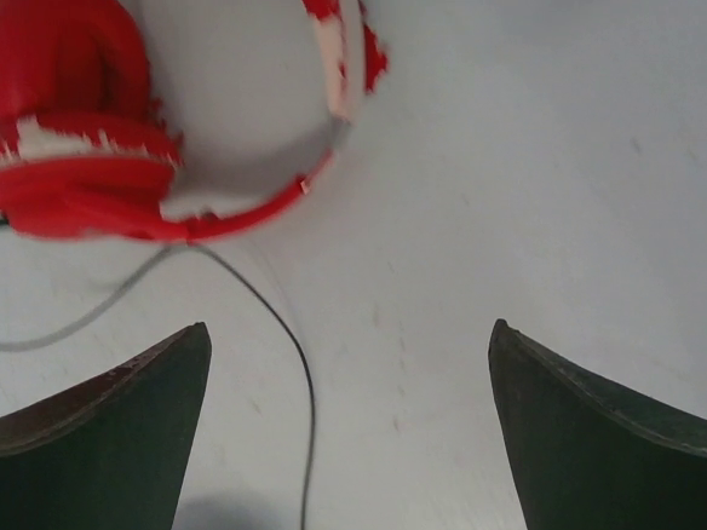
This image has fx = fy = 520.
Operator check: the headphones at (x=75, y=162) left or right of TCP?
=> Left for the headphones at (x=75, y=162).
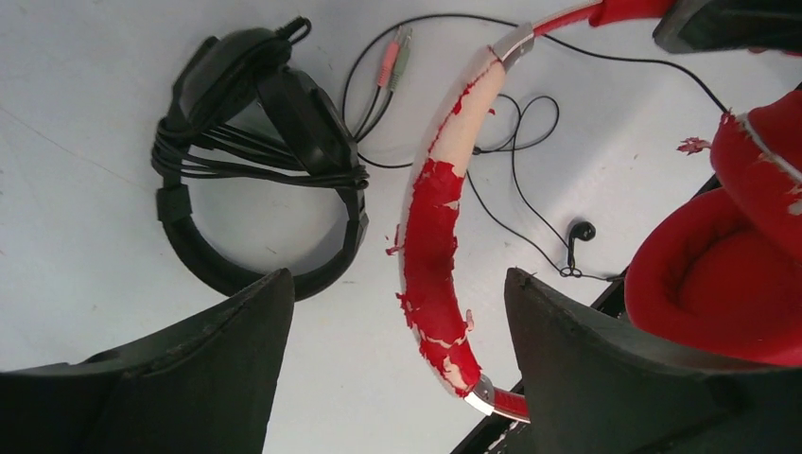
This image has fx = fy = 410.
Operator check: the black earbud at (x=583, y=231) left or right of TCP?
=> Right for the black earbud at (x=583, y=231).
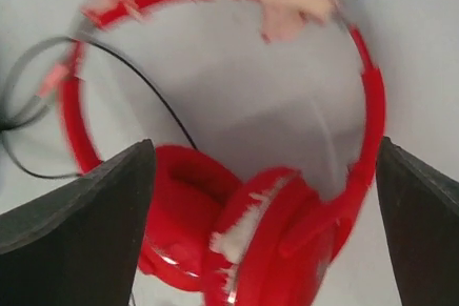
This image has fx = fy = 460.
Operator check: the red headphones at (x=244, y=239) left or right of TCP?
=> Left for the red headphones at (x=244, y=239).
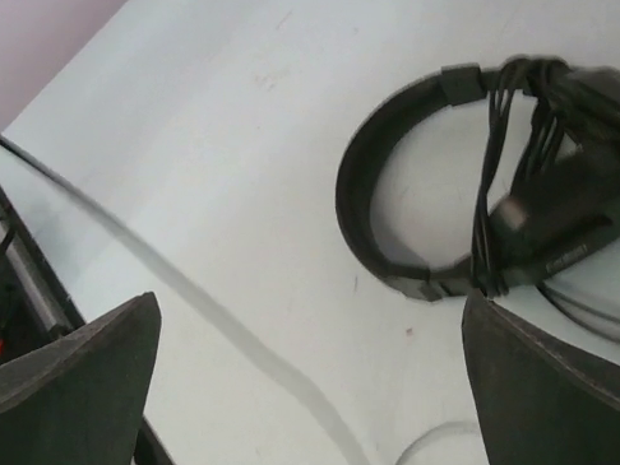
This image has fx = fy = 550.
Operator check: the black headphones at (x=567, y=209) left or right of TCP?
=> Right for the black headphones at (x=567, y=209).
